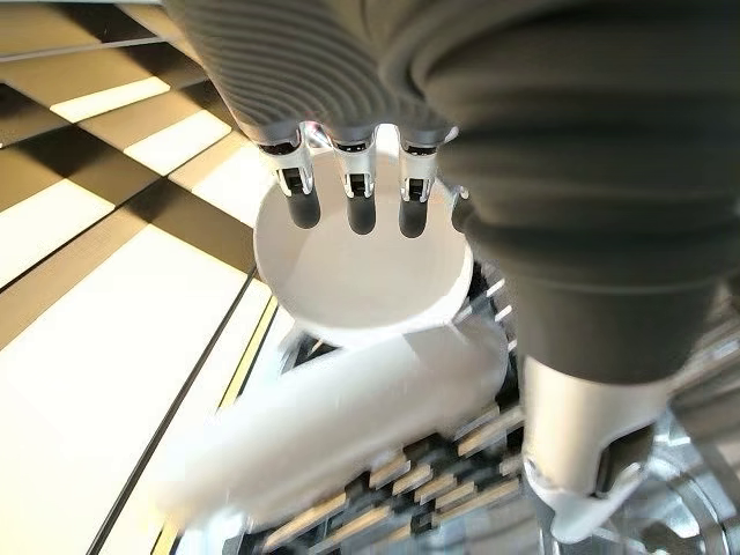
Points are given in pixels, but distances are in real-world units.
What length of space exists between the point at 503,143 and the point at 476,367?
157 mm

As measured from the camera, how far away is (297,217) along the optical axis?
6.52 inches

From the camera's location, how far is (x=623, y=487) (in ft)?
0.267

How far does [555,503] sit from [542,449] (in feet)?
0.055

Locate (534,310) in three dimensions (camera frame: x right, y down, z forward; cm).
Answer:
(2.9, 0.2, 6.8)

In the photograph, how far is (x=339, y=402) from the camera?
0.194 meters

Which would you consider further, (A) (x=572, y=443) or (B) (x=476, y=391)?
(B) (x=476, y=391)

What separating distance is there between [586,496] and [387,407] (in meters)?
0.117

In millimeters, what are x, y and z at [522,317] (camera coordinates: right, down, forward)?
(28, 4, 71)

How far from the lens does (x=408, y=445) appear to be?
20.4cm

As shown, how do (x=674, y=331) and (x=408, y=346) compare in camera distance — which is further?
(x=408, y=346)

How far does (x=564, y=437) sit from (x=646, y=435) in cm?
1.5

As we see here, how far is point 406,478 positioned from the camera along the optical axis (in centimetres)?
20.8

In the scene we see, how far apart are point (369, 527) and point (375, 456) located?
0.068 meters

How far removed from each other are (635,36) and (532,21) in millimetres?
12

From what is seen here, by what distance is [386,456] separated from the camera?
0.204 m

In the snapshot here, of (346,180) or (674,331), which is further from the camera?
(346,180)

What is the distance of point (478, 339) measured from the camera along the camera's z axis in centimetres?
20.2

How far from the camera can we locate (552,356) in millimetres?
70

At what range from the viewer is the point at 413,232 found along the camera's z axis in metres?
0.175

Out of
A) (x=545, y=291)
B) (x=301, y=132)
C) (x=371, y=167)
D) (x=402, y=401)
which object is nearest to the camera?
(x=545, y=291)

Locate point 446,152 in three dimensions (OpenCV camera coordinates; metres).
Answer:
(0.012, -0.025, 0.062)

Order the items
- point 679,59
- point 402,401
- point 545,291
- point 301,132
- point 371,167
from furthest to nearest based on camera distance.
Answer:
point 402,401 > point 371,167 > point 301,132 > point 545,291 > point 679,59
